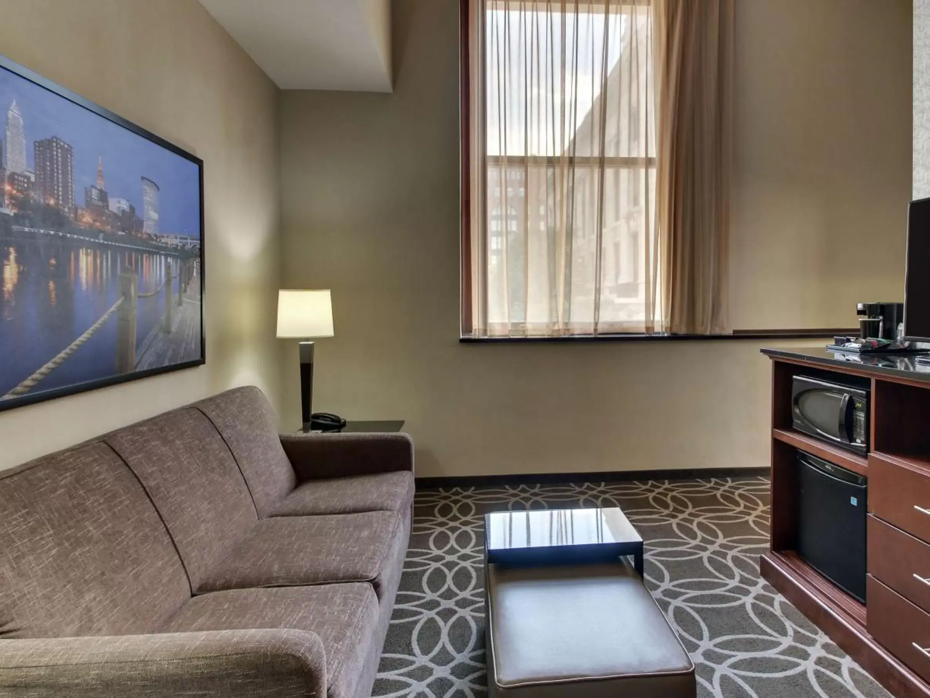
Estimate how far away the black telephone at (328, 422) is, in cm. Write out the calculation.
Edge pixels: (309, 421), (346, 423)
Real size parallel to the image plane: about 20.3 cm
Apparent size = sqrt((346 - 309)^2 + (423 - 421)^2) = 37 px
Focal length: about 650 px
Distance from the camera = focal length * real size / apparent size = 650 * 20.3 / 37 = 356.6 cm
